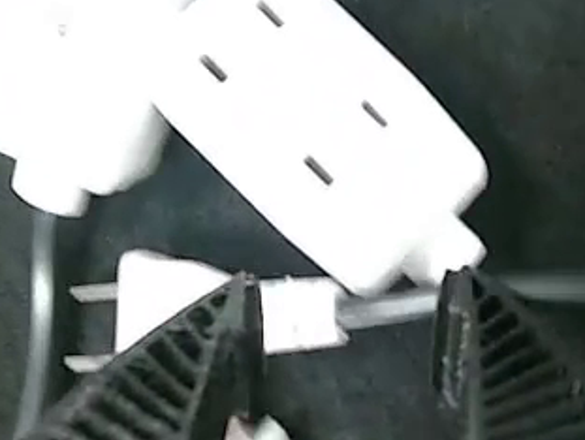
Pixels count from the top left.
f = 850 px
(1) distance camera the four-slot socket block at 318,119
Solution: ~5.0 inches
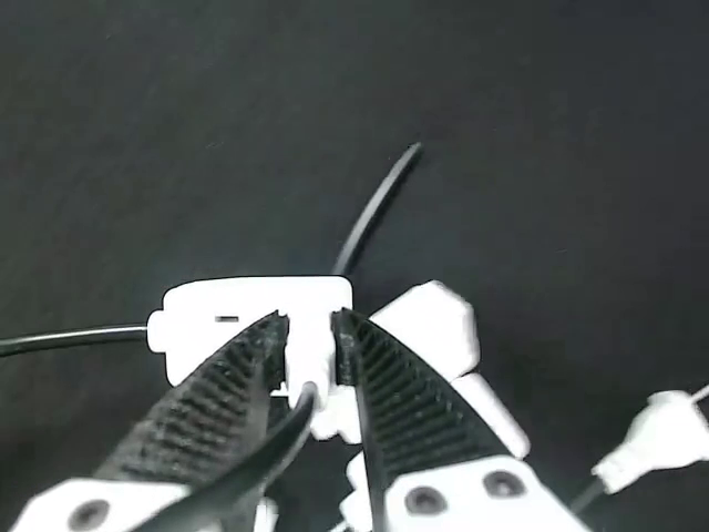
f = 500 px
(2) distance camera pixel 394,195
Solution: ~7.5 inches
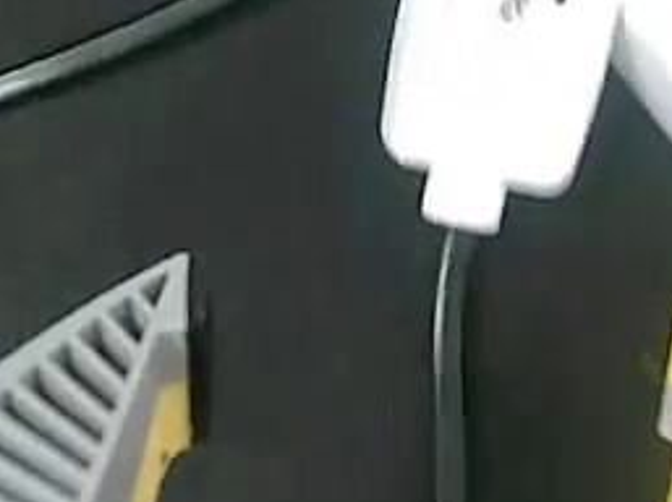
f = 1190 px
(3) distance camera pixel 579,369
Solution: ~7.6 inches
